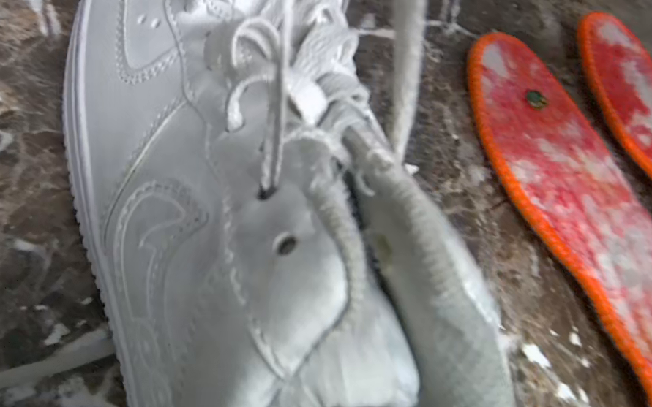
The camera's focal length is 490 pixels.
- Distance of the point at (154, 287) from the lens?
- 11 centimetres.
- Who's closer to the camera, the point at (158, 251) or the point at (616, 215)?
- The point at (158, 251).
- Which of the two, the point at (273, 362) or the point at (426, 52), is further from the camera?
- The point at (426, 52).
